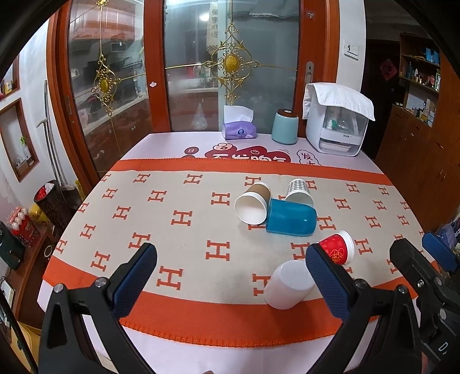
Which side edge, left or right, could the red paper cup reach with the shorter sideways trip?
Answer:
right
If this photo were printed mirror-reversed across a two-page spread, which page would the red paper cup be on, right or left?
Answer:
left
